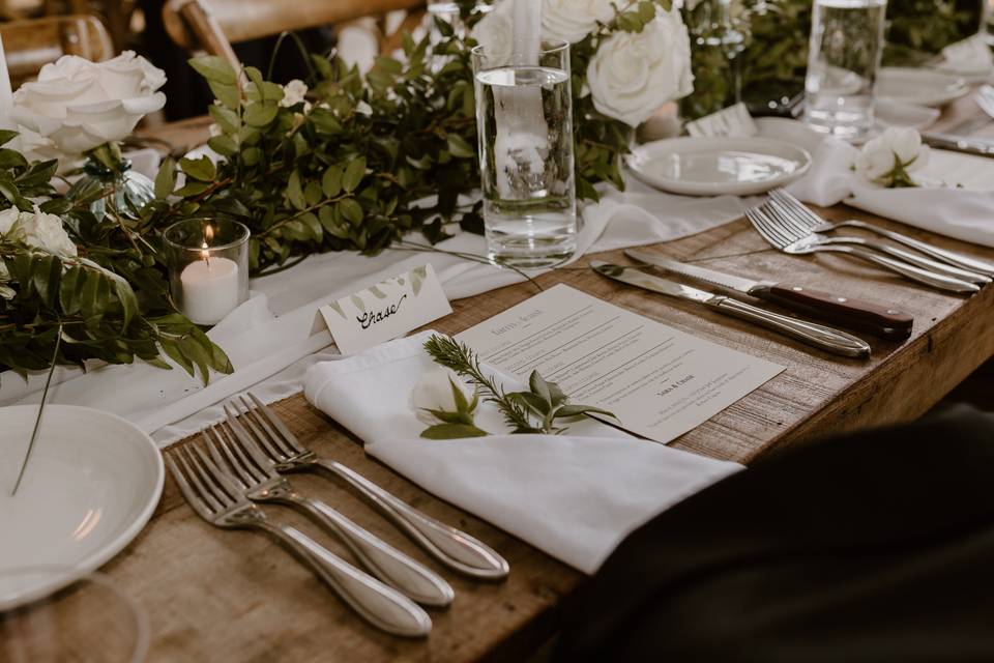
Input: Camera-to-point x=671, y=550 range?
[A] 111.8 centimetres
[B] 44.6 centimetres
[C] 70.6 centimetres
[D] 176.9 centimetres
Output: C
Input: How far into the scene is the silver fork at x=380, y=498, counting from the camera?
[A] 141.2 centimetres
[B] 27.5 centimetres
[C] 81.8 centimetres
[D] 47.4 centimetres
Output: C
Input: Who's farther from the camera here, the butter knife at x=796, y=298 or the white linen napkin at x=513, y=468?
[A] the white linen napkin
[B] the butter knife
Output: B
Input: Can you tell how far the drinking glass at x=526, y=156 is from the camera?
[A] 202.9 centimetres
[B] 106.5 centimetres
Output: B
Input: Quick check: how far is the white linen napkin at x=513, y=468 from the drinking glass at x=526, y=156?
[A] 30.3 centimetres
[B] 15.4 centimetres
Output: A
